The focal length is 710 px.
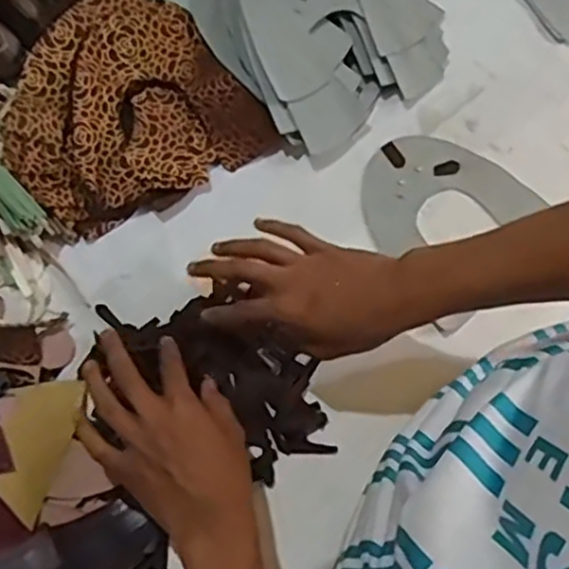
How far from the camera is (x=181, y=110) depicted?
0.644m

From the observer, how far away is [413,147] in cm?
66.0

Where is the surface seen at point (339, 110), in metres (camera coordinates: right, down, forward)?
(0.050, -0.157, 0.647)

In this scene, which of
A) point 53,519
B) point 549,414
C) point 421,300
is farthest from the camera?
point 53,519

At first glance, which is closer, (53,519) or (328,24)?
(53,519)

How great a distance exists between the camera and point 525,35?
69.0 centimetres

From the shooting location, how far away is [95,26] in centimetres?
63.6

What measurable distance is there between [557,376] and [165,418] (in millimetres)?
266

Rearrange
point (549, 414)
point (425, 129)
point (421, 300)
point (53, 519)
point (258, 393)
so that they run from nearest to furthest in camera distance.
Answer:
point (549, 414), point (421, 300), point (53, 519), point (258, 393), point (425, 129)

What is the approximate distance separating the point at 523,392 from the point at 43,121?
18.32 inches

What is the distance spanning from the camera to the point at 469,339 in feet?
2.010

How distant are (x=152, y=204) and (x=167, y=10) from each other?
0.183 metres

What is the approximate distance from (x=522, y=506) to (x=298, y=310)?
0.234 metres

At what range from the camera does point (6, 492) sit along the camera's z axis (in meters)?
0.519

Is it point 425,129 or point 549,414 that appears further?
point 425,129

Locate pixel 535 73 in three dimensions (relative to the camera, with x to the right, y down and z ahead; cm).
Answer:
(23.8, -20.0, 68.1)

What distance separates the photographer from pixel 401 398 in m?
0.617

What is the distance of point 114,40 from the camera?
0.636 m

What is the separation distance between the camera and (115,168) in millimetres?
623

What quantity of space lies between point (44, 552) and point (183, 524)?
125 millimetres

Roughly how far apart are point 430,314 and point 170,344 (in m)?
0.206

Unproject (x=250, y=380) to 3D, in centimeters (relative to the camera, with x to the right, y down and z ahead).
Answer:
(-2.9, 8.0, 59.7)

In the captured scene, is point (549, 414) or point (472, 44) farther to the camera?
point (472, 44)
